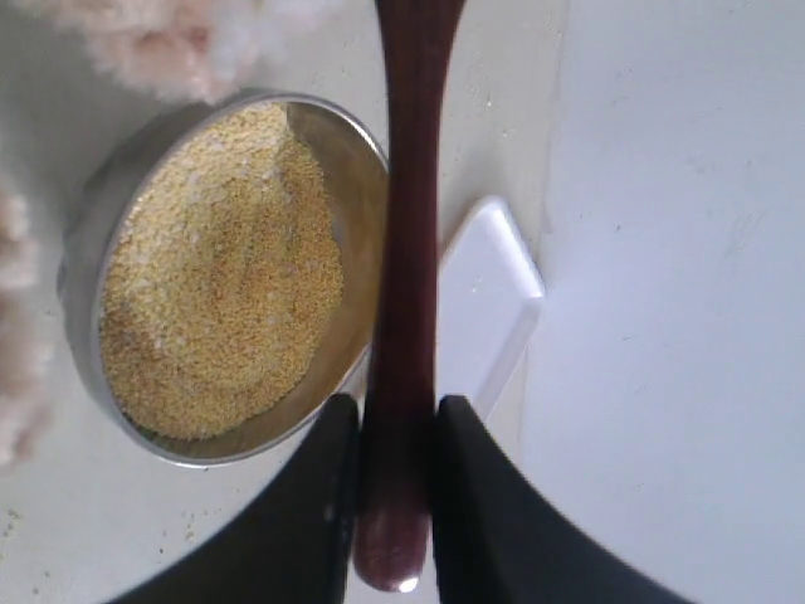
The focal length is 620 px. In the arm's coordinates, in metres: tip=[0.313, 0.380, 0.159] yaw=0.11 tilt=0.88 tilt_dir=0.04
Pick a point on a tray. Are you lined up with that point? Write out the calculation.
Tray: pixel (488, 296)
Where the gripper would land if lowered vertically: (83, 271)
Offset right in the picture ≈ 0.324 m
Offset up in the picture ≈ -0.135 m
Picture right, in the arm's axes = (cos(yaw), sin(yaw)) = (cos(0.11), sin(0.11)) = (0.994, 0.110)
Picture up, in the arm's axes = (-sin(yaw), cos(yaw)) = (-0.110, 0.994)
Move = offset right × picture right + offset up × picture up = 0.324 × (0.994, 0.110) + (-0.135) × (-0.110, 0.994) = (0.337, -0.099) m
Target = tip + move = (0.313, 0.380) + (0.337, -0.099) = (0.650, 0.281) m
Length of the move = √(0.337² + (-0.099)²) = 0.351 m
Lined up (within 0.02 m)? 0.351 ≥ 0.02, so no
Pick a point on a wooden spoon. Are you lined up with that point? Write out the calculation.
Wooden spoon: pixel (409, 239)
Where the gripper would land if lowered vertically: (83, 271)
Offset right in the picture ≈ 0.002 m
Offset up in the picture ≈ 0.041 m
Picture right, in the arm's axes = (cos(yaw), sin(yaw)) = (cos(0.11), sin(0.11)) = (0.994, 0.110)
Picture up, in the arm's axes = (-sin(yaw), cos(yaw)) = (-0.110, 0.994)
Move = offset right × picture right + offset up × picture up = 0.002 × (0.994, 0.110) + 0.041 × (-0.110, 0.994) = (-0.003, 0.041) m
Target = tip + move = (0.313, 0.380) + (-0.003, 0.041) = (0.310, 0.421) m
Length of the move = √((-0.003)² + 0.041²) = 0.041 m
Lined up (within 0.02 m)? 0.041 ≥ 0.02, so no
